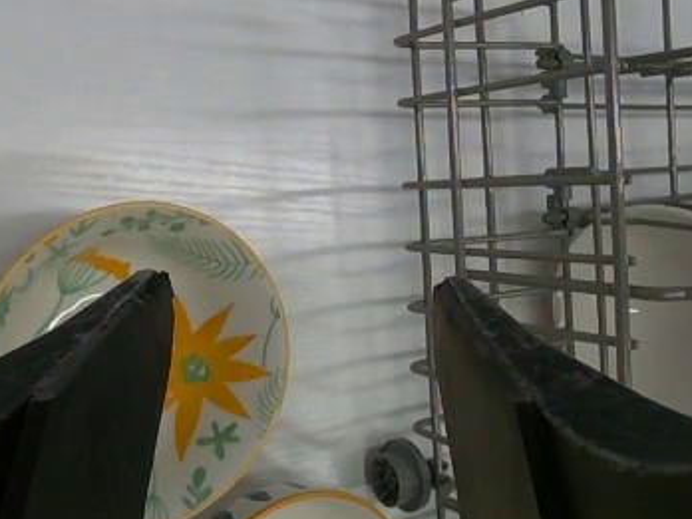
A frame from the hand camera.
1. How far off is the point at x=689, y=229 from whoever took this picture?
Roughly 39.7 cm.
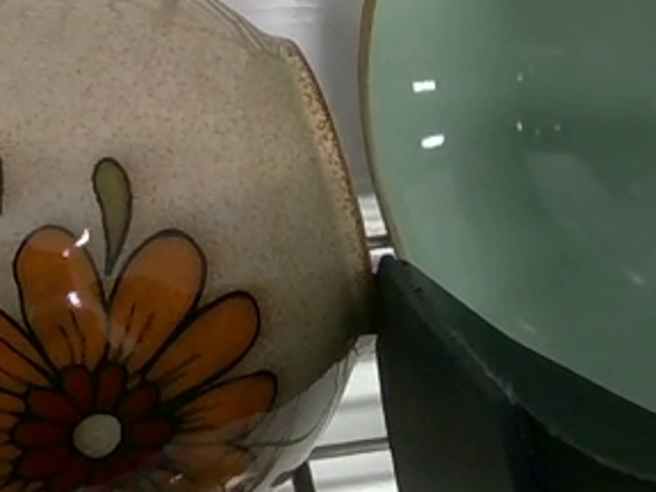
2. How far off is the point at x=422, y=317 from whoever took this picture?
Roughly 11.9 cm.
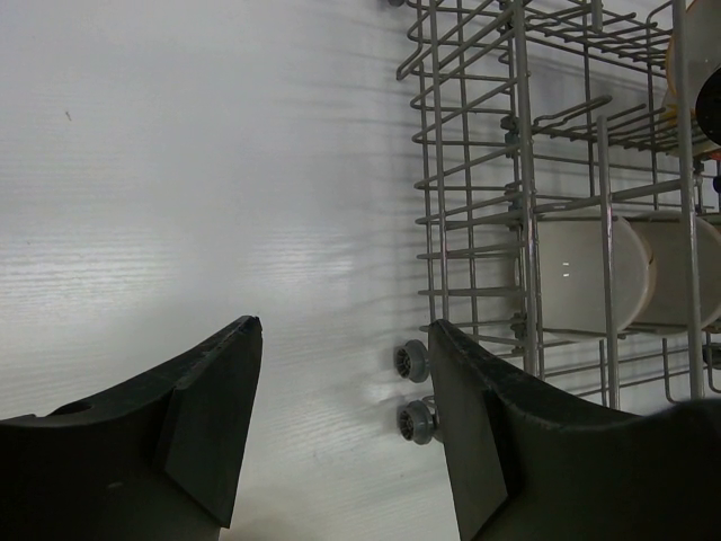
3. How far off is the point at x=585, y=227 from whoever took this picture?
Roughly 37.3 cm.
